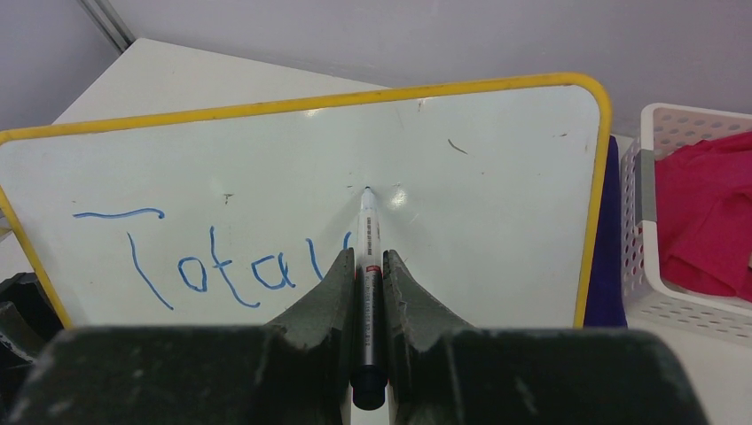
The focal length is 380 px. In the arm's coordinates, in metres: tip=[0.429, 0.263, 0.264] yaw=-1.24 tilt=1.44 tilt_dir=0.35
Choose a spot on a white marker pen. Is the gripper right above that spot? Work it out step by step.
White marker pen: at (368, 227)
Going straight down, the gripper lands at: (369, 256)
Gap right in the image ≈ -0.001 m
Gap up in the image ≈ 0.017 m
Image right, in the arm's axes = (cos(yaw), sin(yaw)) = (cos(-1.24), sin(-1.24)) = (0.325, -0.946)
Image up, in the arm's axes = (-sin(yaw), cos(yaw)) = (0.946, 0.325)
Move = gap right × image right + gap up × image up = -0.001 × (0.325, -0.946) + 0.017 × (0.946, 0.325) = (0.016, 0.006) m
New position = tip + move = (0.429, 0.263) + (0.016, 0.006) = (0.445, 0.269) m
Length of the move = √(0.016² + 0.006²) = 0.017 m
Lined up (within 0.02 m)? 0.017 < 0.02, so yes
